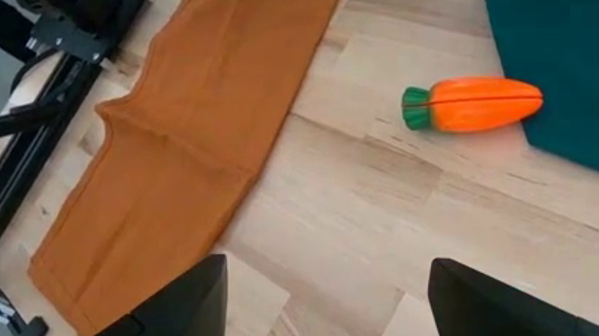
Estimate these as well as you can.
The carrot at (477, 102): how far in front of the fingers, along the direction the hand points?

22.1 cm

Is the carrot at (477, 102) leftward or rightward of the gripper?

right

